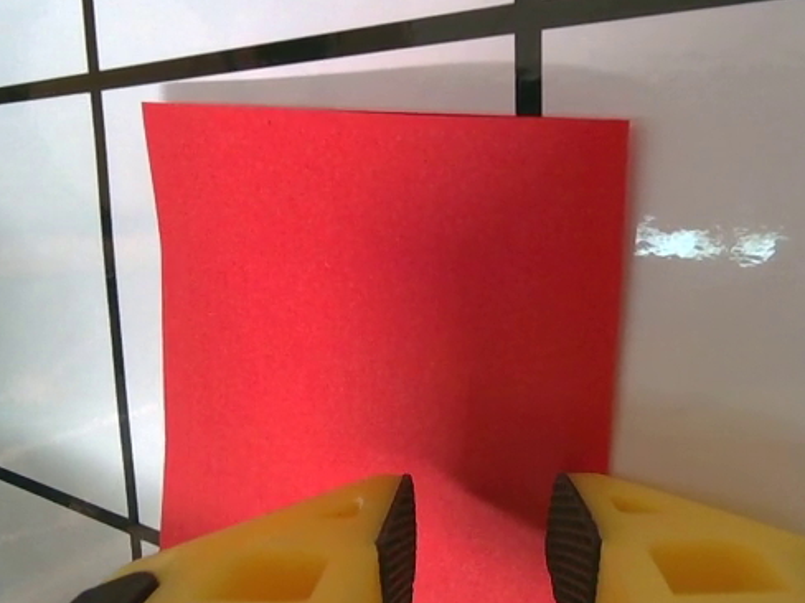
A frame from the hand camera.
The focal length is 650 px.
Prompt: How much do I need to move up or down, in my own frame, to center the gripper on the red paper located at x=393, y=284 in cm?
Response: 2.4 cm up

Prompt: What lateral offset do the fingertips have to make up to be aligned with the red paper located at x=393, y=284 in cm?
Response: 1.5 cm left

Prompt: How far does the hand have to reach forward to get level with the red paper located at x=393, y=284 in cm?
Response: approximately 2.2 cm

